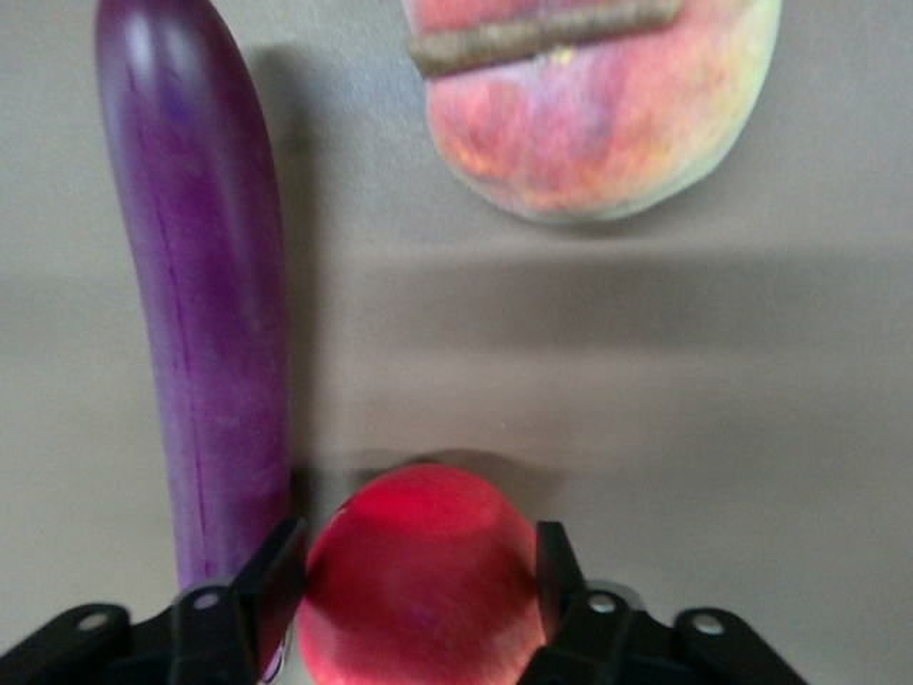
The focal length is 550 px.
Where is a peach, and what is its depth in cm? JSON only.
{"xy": [578, 132], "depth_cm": 10.3}
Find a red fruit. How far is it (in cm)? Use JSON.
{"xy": [420, 595], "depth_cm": 13.8}
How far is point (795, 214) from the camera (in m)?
0.161
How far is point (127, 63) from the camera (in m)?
0.121
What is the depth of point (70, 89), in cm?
17.2
